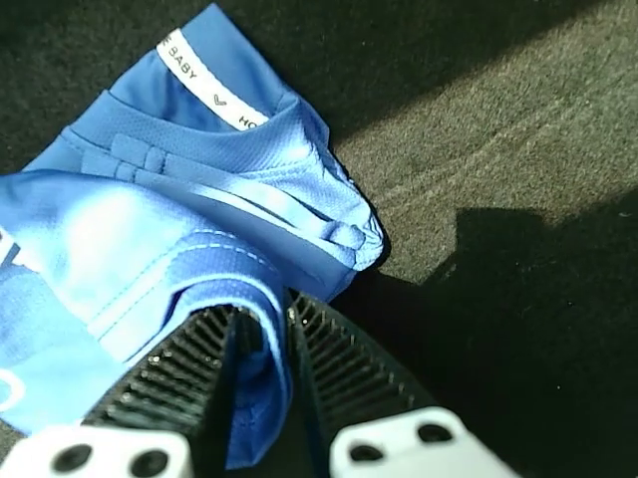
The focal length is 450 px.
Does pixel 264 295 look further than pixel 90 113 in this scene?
No

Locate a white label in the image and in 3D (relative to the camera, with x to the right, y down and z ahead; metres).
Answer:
(204,86), at (-0.039, -0.055, 0.172)

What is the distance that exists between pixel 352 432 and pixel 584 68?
161 millimetres

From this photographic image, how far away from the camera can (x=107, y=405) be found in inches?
3.28

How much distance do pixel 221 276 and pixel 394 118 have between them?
0.093 metres

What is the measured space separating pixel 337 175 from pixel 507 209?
0.230 ft

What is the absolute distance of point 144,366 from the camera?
3.69 inches

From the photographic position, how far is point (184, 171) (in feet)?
0.552

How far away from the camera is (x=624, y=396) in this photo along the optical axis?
0.663 ft

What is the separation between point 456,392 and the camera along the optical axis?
20.3 centimetres

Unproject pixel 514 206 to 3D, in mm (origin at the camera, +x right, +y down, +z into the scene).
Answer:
(82, -10, 180)

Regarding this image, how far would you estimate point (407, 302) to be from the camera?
19.3cm

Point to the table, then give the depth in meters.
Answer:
(517, 149), 0.174 meters

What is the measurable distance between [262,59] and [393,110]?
0.053 metres

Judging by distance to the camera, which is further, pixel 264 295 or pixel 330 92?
pixel 330 92

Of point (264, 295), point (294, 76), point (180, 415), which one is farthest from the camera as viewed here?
point (294, 76)

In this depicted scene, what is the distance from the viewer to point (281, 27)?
0.557 ft

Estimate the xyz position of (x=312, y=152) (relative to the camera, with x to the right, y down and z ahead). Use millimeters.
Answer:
(1, -30, 168)

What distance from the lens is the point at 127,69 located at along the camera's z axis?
0.174m

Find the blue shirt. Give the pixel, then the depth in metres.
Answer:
[180,228], 0.143 metres
